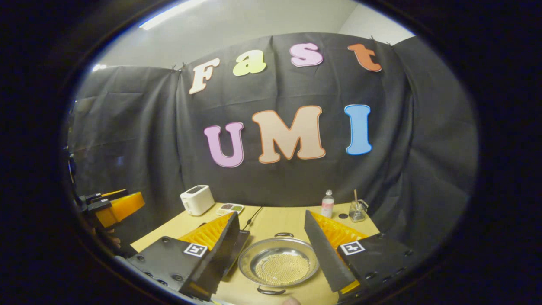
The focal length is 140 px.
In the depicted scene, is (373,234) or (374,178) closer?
(373,234)

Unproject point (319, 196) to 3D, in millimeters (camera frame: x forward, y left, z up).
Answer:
(752, -287, -295)

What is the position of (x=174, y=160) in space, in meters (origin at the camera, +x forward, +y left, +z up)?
(0.867, 0.727, -0.061)

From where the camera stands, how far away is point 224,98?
2.587 feet

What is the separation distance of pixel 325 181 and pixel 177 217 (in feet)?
3.072

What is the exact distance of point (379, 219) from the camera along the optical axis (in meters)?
0.659

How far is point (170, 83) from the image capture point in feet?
2.751

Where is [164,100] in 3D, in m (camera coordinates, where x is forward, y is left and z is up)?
(0.802, 0.862, 0.483)

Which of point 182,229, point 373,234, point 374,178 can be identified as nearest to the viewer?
point 373,234

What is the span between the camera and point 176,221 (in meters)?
0.578

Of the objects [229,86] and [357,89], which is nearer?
[357,89]

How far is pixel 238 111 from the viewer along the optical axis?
2.532 ft

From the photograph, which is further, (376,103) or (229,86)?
(229,86)

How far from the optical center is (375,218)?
67.6cm

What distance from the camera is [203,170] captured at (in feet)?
2.857

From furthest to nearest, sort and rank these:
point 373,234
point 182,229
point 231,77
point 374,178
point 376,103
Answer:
1. point 231,77
2. point 374,178
3. point 376,103
4. point 182,229
5. point 373,234

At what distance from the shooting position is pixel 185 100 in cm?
86.2

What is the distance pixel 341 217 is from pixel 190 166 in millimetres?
1049

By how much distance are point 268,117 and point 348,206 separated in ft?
2.477

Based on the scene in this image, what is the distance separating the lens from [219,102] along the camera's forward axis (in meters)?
0.797

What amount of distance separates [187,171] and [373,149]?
1.255 metres

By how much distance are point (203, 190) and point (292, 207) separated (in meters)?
0.572

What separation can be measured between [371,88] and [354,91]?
0.442 feet
